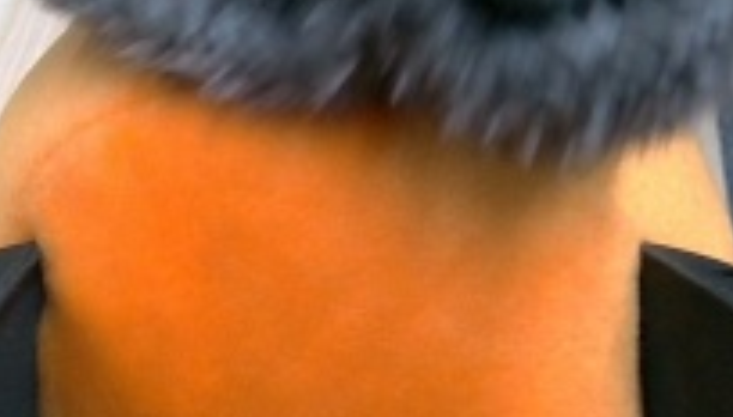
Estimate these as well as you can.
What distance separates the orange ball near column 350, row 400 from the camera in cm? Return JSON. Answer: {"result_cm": 8.0}
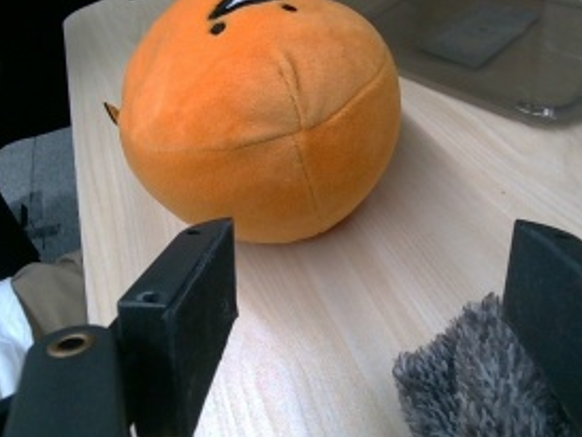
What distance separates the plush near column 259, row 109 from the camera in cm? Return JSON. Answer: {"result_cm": 15.3}
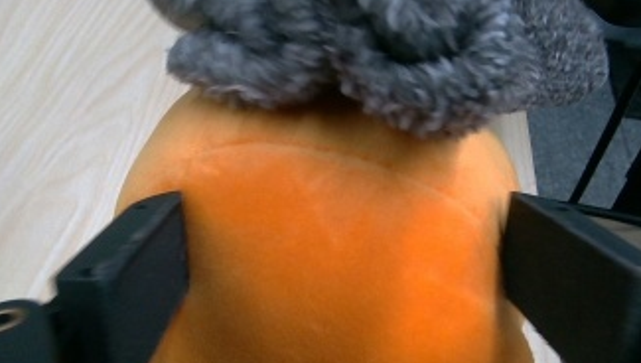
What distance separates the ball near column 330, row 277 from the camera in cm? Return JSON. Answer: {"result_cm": 8.3}
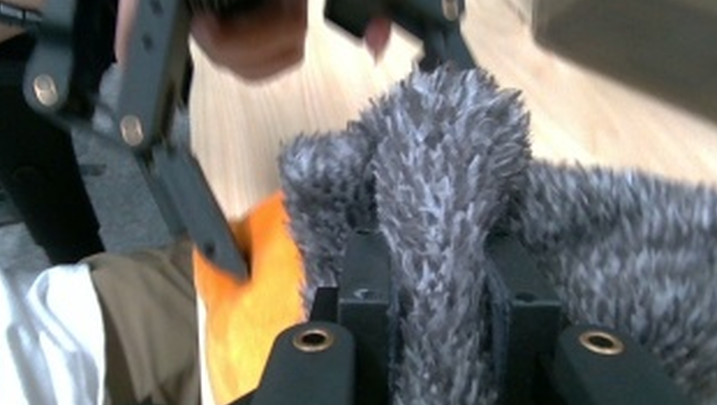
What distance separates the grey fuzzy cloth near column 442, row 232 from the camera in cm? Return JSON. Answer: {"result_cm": 7.6}
